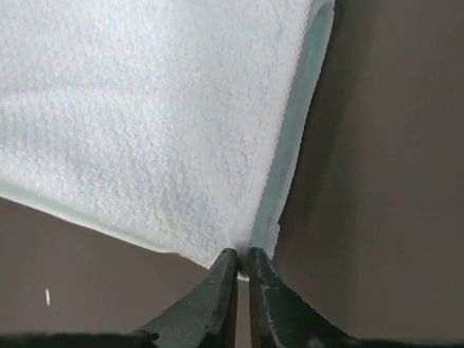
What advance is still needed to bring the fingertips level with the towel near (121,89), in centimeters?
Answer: Estimated 6.3 cm.
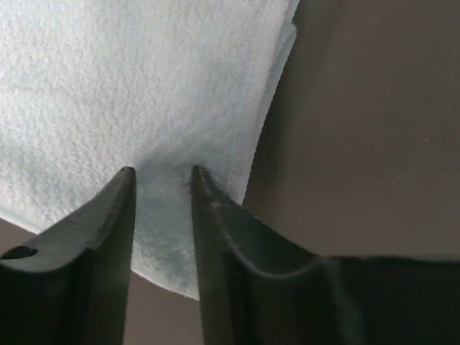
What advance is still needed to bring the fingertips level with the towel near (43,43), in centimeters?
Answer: Estimated 4.7 cm.
